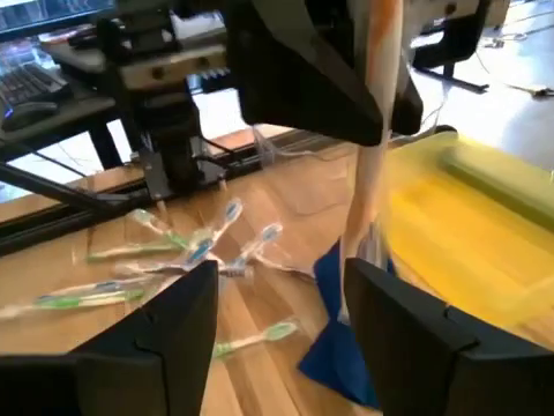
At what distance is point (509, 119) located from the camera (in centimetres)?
246.9

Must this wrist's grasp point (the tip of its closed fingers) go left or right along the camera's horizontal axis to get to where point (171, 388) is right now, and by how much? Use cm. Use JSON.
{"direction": "left", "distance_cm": 2.1}

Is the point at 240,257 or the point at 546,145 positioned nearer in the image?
the point at 240,257

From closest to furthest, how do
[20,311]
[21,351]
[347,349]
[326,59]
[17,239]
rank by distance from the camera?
[326,59], [347,349], [21,351], [20,311], [17,239]

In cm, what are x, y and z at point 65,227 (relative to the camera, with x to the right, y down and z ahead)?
(-33.1, 3.0, 56.1)

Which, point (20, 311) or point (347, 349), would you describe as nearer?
point (347, 349)

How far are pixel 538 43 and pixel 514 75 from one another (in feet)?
2.709

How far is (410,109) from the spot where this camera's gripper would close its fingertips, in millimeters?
74

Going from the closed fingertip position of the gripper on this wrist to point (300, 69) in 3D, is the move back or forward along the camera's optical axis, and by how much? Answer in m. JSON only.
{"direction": "forward", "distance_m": 0.031}

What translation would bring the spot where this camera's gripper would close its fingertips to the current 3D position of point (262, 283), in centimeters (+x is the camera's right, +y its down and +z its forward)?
(-2.1, 7.0, 33.1)

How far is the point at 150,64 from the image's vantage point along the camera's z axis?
170 mm

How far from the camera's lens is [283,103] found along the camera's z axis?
157 millimetres

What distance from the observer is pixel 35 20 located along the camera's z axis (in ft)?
9.046

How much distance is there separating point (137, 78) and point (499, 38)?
438.3 cm

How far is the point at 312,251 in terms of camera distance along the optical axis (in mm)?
476

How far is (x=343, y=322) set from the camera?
1.180 ft

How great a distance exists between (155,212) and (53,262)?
16.2 centimetres

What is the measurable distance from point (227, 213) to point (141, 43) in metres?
0.357

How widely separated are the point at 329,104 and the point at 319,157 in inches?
20.76

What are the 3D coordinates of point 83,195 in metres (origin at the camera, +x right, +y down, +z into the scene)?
(-0.300, -0.019, 0.559)

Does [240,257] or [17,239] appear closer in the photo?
[240,257]

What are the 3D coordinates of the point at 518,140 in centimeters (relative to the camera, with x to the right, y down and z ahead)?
(139.7, -39.2, 225.1)

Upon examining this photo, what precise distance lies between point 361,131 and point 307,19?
0.045 metres

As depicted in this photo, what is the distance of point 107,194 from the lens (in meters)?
0.596

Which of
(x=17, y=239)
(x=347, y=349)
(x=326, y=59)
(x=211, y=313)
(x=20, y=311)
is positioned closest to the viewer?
(x=211, y=313)

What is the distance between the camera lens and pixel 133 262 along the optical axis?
0.485m

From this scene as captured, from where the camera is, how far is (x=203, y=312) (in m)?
0.082
